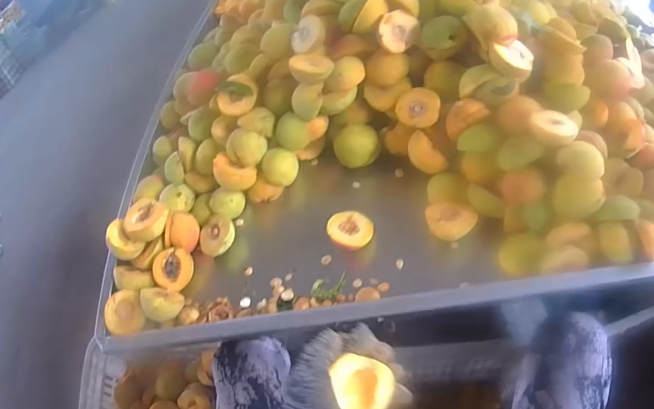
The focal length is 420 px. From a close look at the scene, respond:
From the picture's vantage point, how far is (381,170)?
0.630m

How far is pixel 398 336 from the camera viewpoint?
2.795ft

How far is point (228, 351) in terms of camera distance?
50.5 cm

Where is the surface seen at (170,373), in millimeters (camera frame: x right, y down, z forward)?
(-311, 293, 702)

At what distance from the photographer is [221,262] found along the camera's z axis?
614 millimetres

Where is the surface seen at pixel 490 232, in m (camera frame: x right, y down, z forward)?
(0.222, 0.034, 0.534)

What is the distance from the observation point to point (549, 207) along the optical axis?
44.9 cm

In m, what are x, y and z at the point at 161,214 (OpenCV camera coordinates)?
(-0.240, 0.003, 0.568)

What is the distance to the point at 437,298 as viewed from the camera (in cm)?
42.7

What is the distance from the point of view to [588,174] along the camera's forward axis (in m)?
0.422

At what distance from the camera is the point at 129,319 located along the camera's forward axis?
0.522 meters

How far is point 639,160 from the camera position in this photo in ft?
1.417
